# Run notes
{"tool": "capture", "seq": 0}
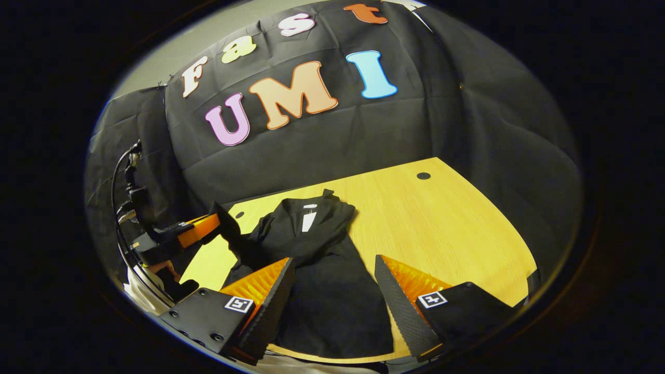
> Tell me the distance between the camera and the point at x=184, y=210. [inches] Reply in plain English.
About 36.7 inches from the camera.
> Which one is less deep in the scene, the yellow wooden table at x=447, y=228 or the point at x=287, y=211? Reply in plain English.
Going with the yellow wooden table at x=447, y=228.
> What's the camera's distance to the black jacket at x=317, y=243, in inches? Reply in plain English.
16.7 inches or so.
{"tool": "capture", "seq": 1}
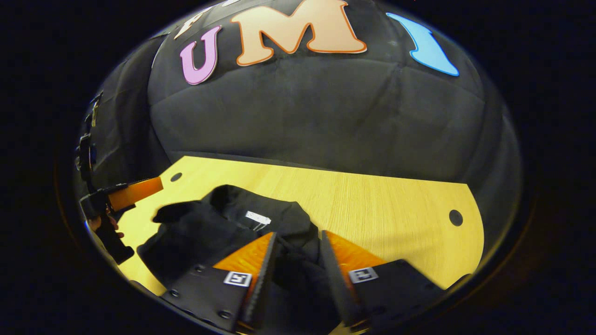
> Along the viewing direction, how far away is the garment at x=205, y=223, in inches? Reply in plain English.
The camera is 9.3 inches from the garment at x=205, y=223.
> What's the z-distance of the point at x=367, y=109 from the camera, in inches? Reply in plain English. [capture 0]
That's 25.5 inches.
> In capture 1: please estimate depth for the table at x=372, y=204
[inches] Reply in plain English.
Close to 10.1 inches.
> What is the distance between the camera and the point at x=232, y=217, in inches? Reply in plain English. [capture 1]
10.1 inches from the camera.
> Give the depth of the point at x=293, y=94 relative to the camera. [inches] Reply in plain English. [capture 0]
The camera is 24.4 inches from the point at x=293, y=94.
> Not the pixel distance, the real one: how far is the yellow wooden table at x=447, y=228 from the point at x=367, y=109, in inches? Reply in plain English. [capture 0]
Close to 25.0 inches.
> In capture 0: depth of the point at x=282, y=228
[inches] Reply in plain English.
Its depth is about 21.2 inches.
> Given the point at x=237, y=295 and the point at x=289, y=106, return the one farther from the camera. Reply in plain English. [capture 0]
It would be the point at x=289, y=106.
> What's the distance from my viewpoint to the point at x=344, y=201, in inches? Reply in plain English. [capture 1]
10.7 inches.
